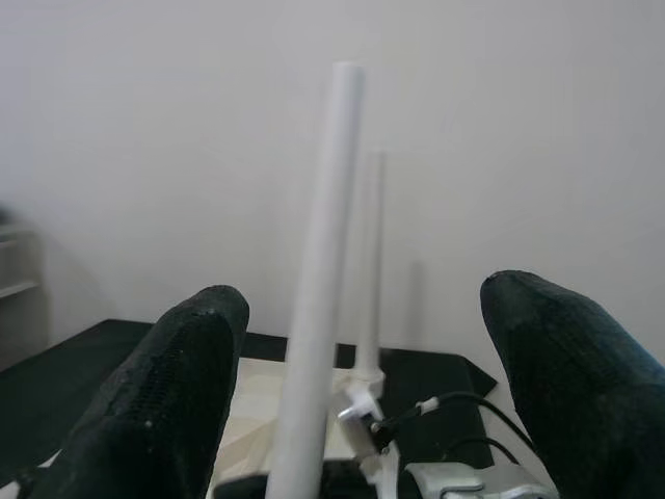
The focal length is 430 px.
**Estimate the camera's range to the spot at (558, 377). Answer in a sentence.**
The spot at (558, 377) has a depth from the camera of 7.0 centimeters.

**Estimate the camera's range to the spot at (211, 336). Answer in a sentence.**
The spot at (211, 336) has a depth from the camera of 7.8 centimeters.

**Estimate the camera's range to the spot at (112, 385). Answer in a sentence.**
The spot at (112, 385) has a depth from the camera of 6.3 centimeters.

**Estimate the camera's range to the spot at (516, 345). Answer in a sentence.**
The spot at (516, 345) has a depth from the camera of 8.2 centimeters.

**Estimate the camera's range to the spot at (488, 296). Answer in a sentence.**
The spot at (488, 296) has a depth from the camera of 9.7 centimeters.

